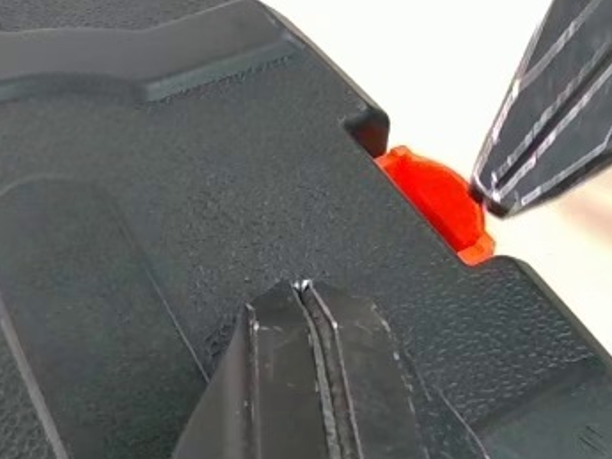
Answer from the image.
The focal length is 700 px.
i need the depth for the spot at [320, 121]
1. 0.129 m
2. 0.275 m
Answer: 1. 0.129 m
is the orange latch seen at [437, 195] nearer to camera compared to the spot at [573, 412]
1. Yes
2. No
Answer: 2. No
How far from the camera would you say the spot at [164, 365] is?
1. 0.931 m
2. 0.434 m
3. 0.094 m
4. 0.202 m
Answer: 3. 0.094 m
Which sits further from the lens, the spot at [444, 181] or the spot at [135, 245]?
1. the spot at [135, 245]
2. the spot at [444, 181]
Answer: 2. the spot at [444, 181]
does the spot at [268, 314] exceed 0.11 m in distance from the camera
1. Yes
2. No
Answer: 2. No
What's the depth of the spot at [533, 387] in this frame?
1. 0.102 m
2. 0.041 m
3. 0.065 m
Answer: 1. 0.102 m
